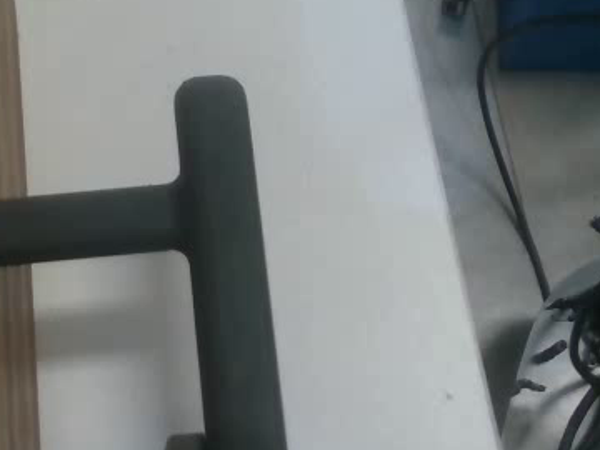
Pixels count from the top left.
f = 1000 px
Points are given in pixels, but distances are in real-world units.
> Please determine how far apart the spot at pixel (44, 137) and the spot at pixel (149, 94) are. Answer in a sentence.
I get 0.031 m.
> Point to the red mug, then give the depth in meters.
I can't see the red mug here.
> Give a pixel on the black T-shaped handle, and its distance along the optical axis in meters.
(230, 299), 0.186 m
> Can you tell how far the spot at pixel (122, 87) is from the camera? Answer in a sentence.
The spot at pixel (122, 87) sits about 0.282 m away.
